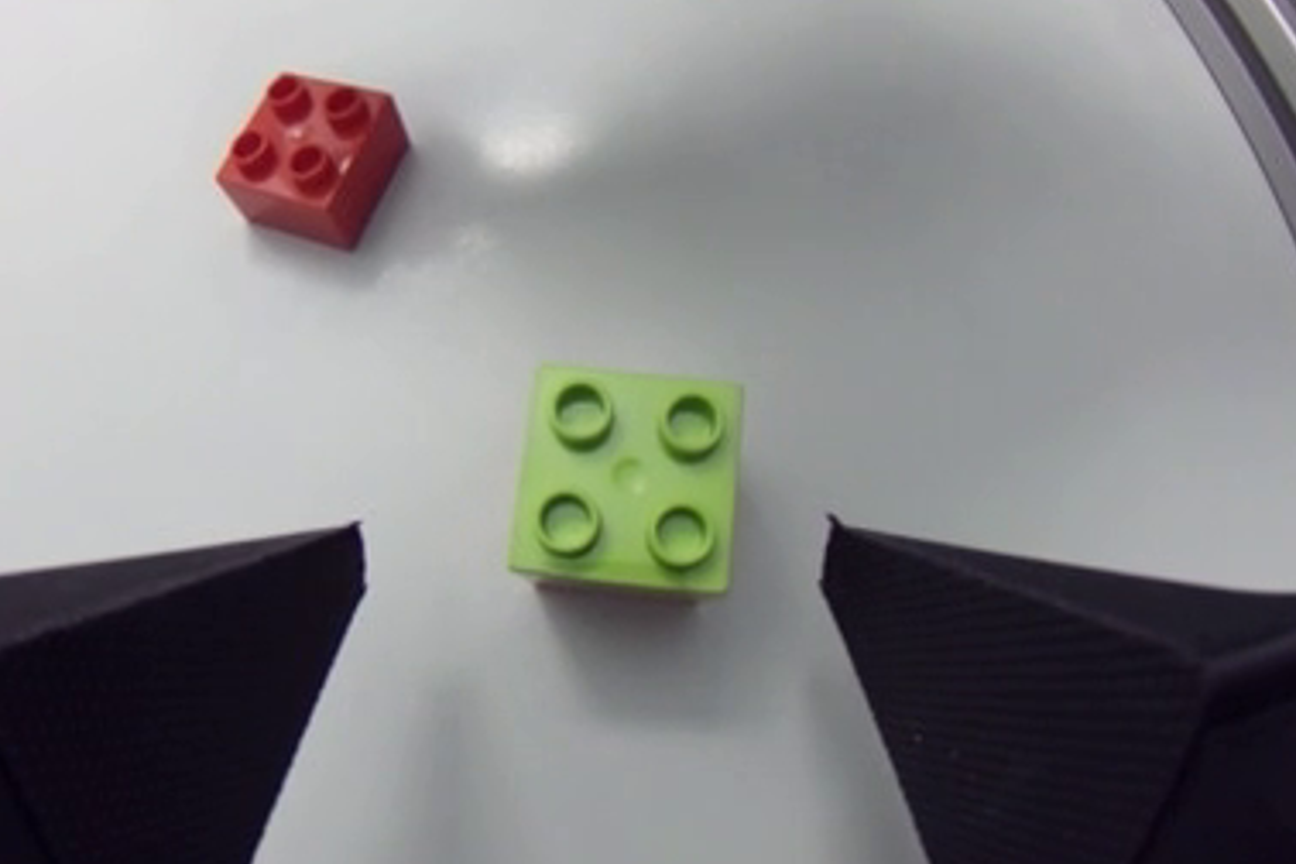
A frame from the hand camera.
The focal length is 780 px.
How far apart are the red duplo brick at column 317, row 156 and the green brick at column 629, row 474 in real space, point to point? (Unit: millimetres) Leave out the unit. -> 97
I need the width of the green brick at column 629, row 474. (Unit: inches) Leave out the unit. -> 1.2
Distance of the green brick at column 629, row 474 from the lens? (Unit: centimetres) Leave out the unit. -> 11.0
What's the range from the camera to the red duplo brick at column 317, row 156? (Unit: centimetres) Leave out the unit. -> 15.5
